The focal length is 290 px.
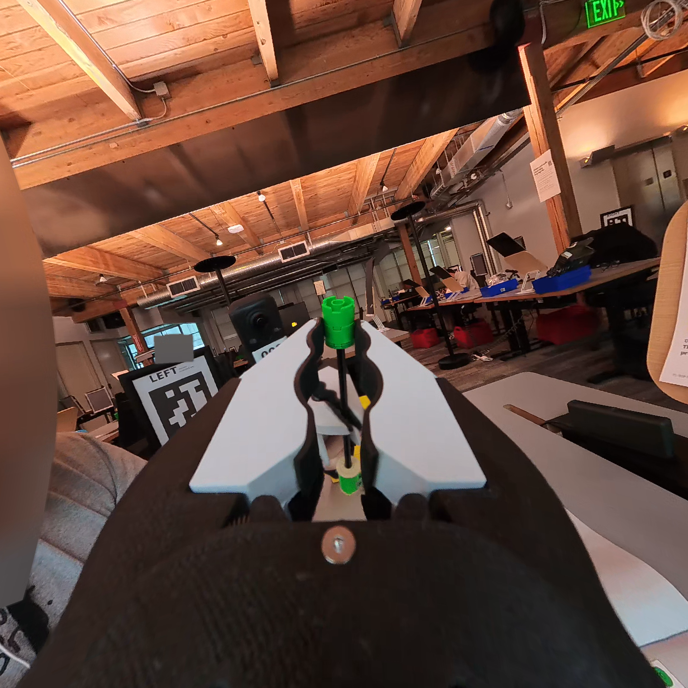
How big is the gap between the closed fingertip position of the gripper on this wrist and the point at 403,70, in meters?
3.655

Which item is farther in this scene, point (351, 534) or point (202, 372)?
point (202, 372)

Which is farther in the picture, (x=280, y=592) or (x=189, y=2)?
(x=189, y=2)

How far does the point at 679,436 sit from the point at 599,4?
436.9 cm

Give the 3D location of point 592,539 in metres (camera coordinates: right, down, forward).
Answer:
(0.281, 0.220, 0.326)

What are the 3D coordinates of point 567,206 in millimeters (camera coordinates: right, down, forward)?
(2270, -1390, 2928)

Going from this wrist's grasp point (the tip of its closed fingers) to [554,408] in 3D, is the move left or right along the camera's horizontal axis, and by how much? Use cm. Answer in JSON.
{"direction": "right", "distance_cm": 44.9}

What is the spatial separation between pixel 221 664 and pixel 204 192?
10.923 feet

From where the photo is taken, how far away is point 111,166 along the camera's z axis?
266.3 cm

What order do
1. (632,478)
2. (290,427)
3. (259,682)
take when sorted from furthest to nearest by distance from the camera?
(632,478)
(290,427)
(259,682)

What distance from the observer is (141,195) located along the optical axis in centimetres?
272.2

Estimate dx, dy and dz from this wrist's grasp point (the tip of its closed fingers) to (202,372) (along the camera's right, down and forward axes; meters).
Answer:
(-0.443, 0.103, 0.758)

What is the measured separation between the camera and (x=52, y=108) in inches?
98.07

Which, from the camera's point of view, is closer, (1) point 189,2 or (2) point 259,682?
(2) point 259,682

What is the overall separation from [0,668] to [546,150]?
4158mm

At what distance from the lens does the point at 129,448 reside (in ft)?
6.916

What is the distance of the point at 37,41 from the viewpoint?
200.1 cm

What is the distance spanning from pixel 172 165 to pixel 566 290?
3.417 meters

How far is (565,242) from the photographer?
2996 mm

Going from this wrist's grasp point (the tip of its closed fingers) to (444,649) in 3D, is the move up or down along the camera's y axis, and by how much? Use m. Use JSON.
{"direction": "down", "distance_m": 0.055}

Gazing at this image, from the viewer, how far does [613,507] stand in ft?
1.181

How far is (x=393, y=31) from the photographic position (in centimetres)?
266.2

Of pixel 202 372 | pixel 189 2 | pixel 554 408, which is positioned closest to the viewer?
pixel 554 408

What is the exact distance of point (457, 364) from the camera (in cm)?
334.3

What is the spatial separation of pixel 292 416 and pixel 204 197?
10.734 ft

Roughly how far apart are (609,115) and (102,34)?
22.938 ft

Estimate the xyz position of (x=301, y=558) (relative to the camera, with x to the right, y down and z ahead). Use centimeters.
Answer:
(-0.7, 3.6, 4.9)
